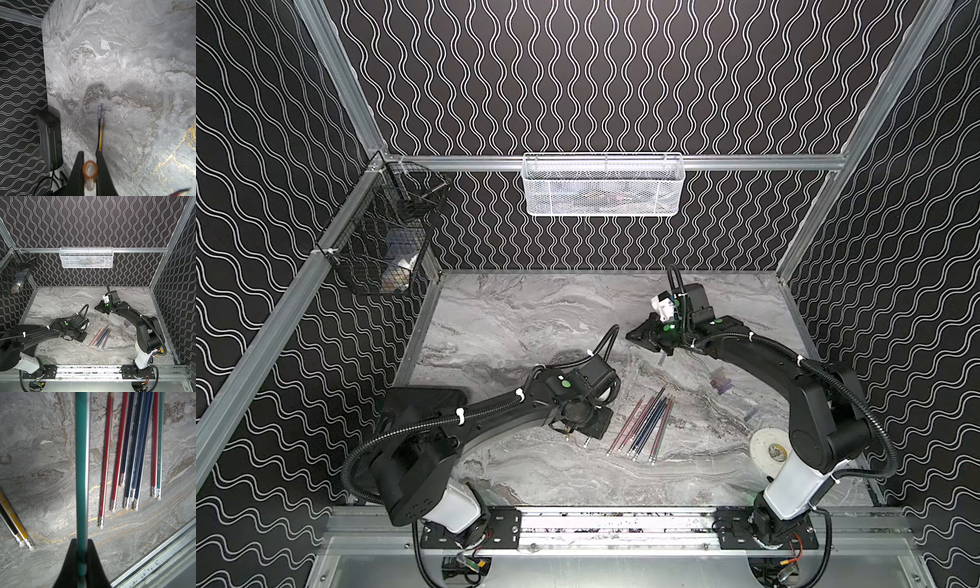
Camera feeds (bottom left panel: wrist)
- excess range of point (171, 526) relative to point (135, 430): 7cm
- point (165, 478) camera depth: 20cm
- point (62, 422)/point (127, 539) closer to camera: point (62, 422)
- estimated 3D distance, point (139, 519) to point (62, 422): 18cm
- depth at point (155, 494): 19cm
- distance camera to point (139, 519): 20cm
